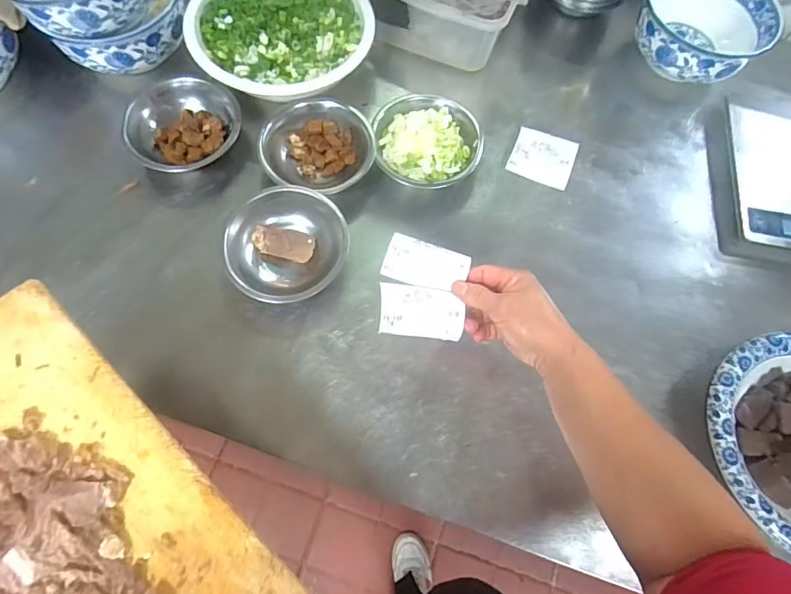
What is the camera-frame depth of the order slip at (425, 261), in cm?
42.7
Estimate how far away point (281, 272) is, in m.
0.468
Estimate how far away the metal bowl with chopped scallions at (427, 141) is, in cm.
55.1
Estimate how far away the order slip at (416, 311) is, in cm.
41.5
